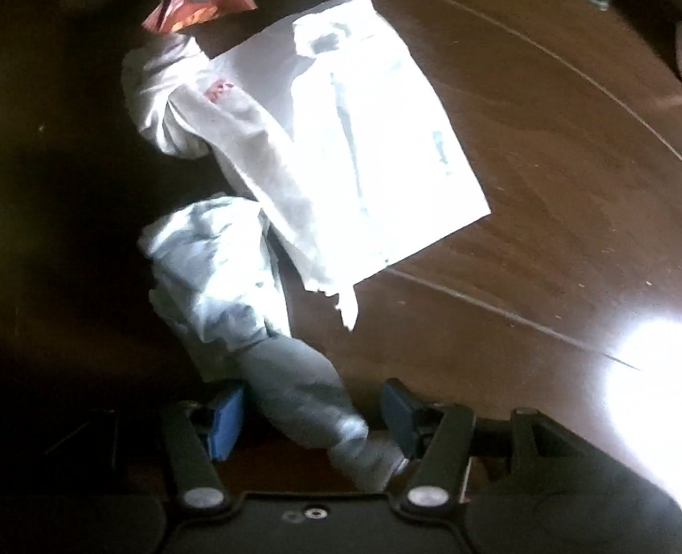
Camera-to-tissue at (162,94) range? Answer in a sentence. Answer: The tissue at (162,94) sits about 12 cm away.
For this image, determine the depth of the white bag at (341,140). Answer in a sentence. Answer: That's 14 cm.
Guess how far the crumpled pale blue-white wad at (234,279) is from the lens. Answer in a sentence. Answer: The depth is 11 cm.
